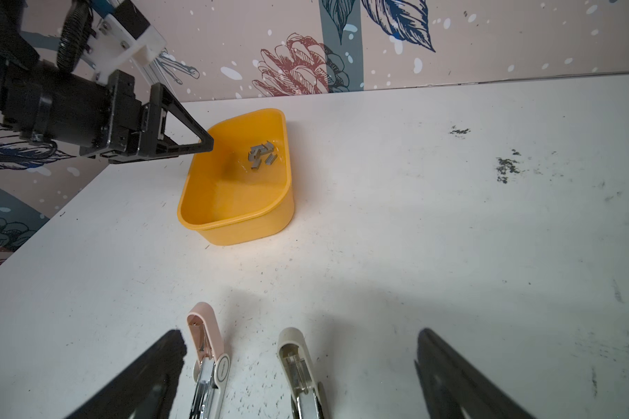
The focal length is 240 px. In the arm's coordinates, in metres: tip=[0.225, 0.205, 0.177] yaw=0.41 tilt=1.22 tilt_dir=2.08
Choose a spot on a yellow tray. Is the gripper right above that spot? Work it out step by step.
Yellow tray: pixel (236, 201)
Where the gripper would land: (345, 392)
Gap right in the image ~ -0.147 m
Gap up in the image ~ 0.249 m
Image right, in the arm's axes = (cos(yaw), sin(yaw)) = (cos(0.41), sin(0.41)) = (0.917, 0.399)
Image up, in the arm's axes = (-sin(yaw), cos(yaw)) = (-0.399, 0.917)
Move = gap right * image right + gap up * image up = -0.147 * (0.917, 0.399) + 0.249 * (-0.399, 0.917) = (-0.234, 0.170) m
Target = tip + move = (0.225, 0.205) + (-0.234, 0.170) = (-0.009, 0.375) m
Distance to move = sqrt((-0.234)**2 + 0.170**2) = 0.289 m
Lined up (within 0.02 m)? 0.289 >= 0.02, so no
